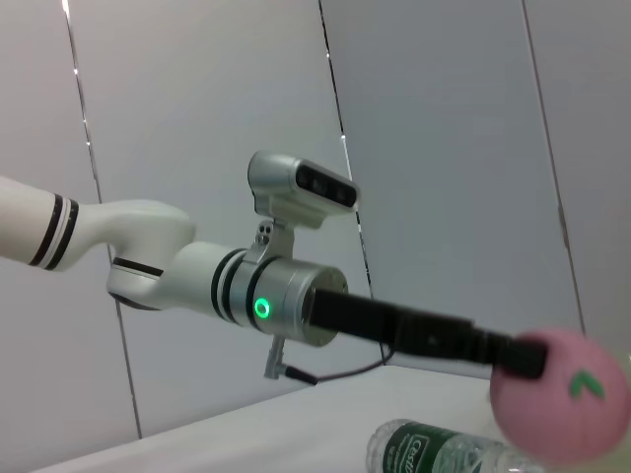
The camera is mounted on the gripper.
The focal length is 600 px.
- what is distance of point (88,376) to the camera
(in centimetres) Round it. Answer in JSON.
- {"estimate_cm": 81}
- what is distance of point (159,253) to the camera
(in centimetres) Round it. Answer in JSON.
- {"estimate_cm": 52}
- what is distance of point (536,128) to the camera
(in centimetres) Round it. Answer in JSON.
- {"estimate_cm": 68}
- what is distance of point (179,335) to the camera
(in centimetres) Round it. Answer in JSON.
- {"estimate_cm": 87}
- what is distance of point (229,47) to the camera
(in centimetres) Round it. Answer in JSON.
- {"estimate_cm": 94}
